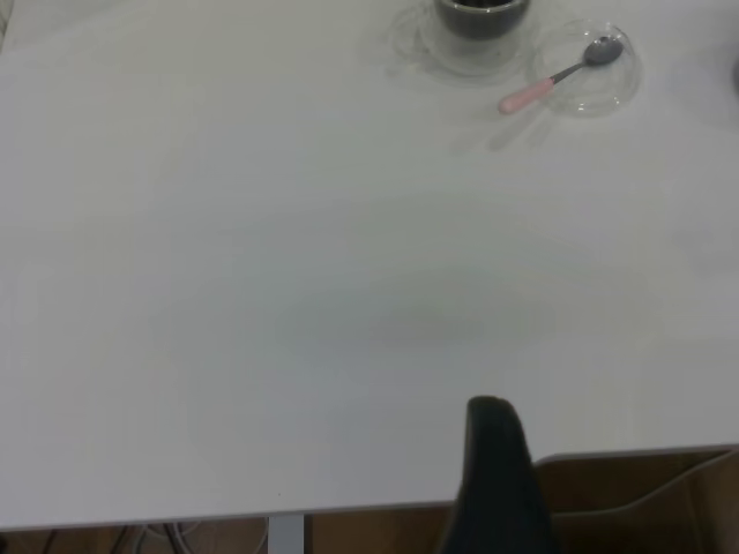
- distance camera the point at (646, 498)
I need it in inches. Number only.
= 45.3
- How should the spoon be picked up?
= Grip it gently by its handle and lift it straight up without dragging the clear saucer under it.
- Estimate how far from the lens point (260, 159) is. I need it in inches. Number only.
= 22.5
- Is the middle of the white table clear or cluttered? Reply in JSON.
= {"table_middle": "clear"}
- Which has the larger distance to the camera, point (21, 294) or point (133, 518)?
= point (21, 294)
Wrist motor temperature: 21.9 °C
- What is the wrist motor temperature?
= 21.9 °C
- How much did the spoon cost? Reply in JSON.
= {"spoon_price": null, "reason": "can't tell from the photo"}
